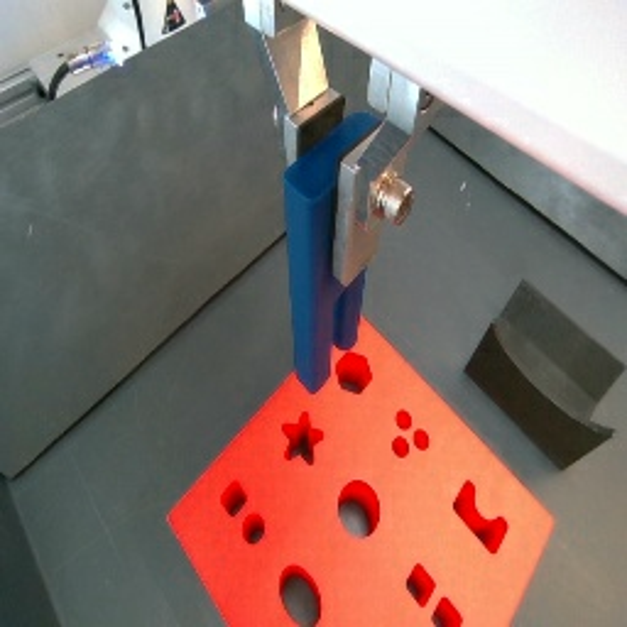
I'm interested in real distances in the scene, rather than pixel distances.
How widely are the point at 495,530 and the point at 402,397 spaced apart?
11.2 cm

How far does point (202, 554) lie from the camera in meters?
0.302

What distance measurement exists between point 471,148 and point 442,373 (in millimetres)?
301

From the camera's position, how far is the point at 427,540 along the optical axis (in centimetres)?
30.9

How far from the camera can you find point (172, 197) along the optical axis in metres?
0.420

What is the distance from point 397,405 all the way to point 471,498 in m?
0.085

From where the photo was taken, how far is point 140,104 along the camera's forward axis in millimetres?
396

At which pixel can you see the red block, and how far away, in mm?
[258,466], 332 mm

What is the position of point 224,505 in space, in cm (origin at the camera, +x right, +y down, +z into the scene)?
(-7.0, 12.1, 32.5)

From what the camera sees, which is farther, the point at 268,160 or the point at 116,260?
the point at 268,160

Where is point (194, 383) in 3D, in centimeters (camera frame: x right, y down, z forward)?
(-12.1, 5.5, 41.8)

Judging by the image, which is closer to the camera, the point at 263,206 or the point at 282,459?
the point at 282,459

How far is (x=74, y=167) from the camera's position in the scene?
0.370m

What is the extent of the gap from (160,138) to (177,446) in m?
0.245

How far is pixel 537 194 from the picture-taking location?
1.762ft

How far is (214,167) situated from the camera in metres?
0.443

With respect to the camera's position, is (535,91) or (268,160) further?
(268,160)

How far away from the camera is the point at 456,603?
290mm
